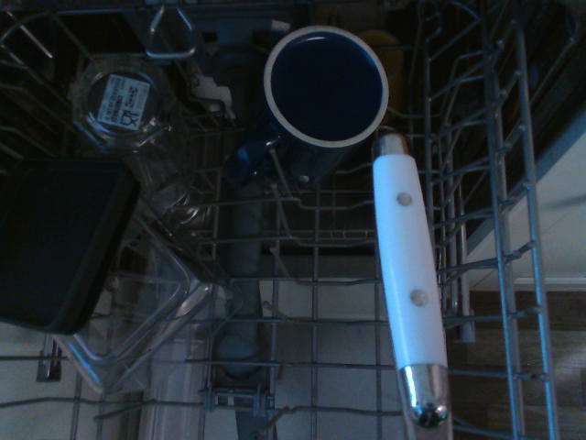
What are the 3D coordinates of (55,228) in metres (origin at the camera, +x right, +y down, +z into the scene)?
(-0.140, 0.008, 0.329)

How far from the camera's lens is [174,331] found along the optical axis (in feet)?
1.214

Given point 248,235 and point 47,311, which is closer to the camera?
point 47,311

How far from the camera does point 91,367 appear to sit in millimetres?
355

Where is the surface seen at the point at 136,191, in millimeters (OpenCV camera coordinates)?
(-94, -14, 334)

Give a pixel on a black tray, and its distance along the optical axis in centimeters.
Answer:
(55, 247), 32.5 centimeters

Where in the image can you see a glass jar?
(118, 105)

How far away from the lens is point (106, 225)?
0.320 meters

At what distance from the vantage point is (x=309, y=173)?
1.272 ft

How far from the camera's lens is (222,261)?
1.472 feet

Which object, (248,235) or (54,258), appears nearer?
(54,258)

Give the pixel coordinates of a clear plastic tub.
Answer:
(156, 313)

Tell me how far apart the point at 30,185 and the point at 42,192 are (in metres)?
0.011

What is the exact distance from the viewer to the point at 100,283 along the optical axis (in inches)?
12.72

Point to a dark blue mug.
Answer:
(325, 88)

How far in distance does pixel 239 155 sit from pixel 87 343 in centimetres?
15.5

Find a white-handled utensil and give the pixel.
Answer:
(408, 276)

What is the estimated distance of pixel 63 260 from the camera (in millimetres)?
320

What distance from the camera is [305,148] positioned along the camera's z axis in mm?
348

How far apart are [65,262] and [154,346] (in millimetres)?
83
